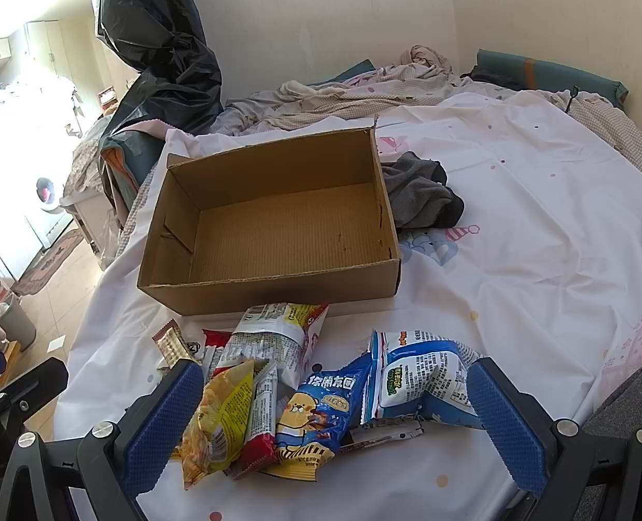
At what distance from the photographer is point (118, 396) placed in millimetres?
299

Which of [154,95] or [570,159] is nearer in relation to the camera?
[570,159]

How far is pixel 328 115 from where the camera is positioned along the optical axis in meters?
0.97

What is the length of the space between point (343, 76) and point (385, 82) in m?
0.71

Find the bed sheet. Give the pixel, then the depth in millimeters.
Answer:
(529, 236), 365 millimeters

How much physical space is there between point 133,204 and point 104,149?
149 mm

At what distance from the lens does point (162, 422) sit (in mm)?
77

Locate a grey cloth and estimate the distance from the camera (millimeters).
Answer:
(420,194), 423 millimeters

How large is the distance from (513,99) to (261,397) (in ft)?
3.10

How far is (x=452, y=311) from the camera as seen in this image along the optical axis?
1.034 feet

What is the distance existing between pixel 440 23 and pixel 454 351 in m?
2.01

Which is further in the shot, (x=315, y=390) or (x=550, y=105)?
(x=550, y=105)

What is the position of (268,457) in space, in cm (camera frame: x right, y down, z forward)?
(-3.9, 13.9, 19.3)

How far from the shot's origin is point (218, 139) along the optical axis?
31.62 inches

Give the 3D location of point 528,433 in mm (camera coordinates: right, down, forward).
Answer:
(51, 43, 59)

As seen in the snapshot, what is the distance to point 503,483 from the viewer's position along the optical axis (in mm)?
165

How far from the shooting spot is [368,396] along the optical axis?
210mm

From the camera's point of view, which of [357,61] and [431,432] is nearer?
[431,432]

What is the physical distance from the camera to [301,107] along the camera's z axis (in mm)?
1178
